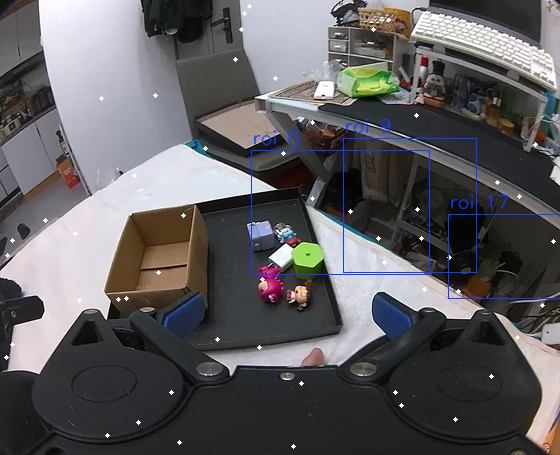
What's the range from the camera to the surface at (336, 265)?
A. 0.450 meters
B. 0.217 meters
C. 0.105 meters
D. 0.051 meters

A. 0.450 meters

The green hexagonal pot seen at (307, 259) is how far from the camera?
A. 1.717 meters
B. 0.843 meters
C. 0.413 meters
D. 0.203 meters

C. 0.413 meters

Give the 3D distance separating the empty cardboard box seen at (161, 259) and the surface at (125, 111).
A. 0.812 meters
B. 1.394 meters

B. 1.394 meters

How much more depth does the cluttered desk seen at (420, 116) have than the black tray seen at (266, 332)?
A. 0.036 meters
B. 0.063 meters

B. 0.063 meters

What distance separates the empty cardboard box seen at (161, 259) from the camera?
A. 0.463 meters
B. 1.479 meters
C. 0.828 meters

A. 0.463 meters

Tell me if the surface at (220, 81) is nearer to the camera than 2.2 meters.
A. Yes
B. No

A. Yes

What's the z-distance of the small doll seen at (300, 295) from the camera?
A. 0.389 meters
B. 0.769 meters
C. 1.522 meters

A. 0.389 meters

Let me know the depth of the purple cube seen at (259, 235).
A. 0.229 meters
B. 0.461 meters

B. 0.461 meters

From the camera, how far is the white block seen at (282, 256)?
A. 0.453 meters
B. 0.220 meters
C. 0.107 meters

A. 0.453 meters

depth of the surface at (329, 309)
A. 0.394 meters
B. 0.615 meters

A. 0.394 meters

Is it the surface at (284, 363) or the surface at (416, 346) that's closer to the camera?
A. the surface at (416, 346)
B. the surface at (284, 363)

A. the surface at (416, 346)

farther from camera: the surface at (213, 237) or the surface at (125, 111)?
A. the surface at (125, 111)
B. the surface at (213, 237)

A. the surface at (125, 111)

